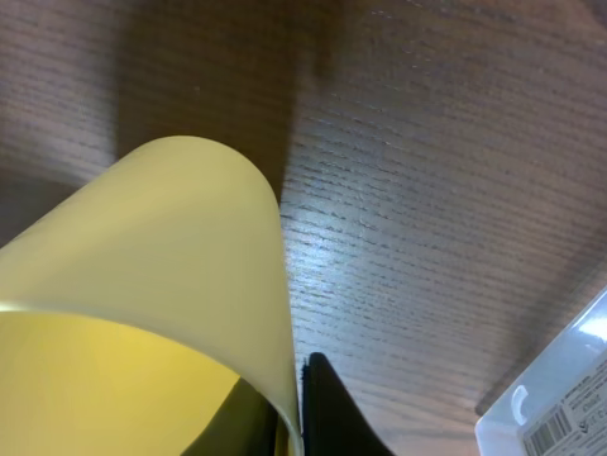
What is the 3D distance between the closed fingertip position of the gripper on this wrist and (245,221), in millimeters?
37

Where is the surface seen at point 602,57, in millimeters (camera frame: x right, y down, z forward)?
(79, -45, 112)

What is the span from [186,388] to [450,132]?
0.109 metres

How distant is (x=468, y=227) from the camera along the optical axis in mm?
143

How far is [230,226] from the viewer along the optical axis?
91mm

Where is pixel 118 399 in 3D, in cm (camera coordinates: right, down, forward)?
(-5.3, 4.9, 11.3)

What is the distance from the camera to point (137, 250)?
6.9cm

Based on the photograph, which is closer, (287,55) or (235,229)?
(235,229)

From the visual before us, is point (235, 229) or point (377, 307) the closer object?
point (235, 229)

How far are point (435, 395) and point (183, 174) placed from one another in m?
0.165

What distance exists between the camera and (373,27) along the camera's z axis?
0.108 metres

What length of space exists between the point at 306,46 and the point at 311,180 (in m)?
0.041

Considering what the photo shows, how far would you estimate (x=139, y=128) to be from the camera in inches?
4.91

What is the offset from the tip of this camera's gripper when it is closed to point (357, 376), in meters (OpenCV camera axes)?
(0.031, 0.035, 0.098)

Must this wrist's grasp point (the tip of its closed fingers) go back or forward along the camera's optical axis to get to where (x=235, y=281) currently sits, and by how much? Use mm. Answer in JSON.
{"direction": "back", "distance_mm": 18}

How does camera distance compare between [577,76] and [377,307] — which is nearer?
[577,76]

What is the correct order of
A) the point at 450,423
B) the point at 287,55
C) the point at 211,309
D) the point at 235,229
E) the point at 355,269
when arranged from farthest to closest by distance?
1. the point at 450,423
2. the point at 355,269
3. the point at 287,55
4. the point at 235,229
5. the point at 211,309

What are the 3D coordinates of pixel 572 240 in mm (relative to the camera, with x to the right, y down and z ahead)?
(93, 4, 146)

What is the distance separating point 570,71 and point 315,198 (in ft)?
0.260

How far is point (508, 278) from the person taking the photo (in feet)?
0.513

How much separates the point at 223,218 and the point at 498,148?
8.7 centimetres

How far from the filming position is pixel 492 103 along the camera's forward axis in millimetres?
119

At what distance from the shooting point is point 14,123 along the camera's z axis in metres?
0.124

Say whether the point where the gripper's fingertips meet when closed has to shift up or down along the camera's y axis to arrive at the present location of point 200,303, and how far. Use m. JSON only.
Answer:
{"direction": "up", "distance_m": 0.022}

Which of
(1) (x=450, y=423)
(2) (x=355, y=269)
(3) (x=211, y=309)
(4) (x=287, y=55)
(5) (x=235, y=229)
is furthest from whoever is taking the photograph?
(1) (x=450, y=423)

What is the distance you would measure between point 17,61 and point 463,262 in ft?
0.519

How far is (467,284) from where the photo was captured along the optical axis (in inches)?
6.24
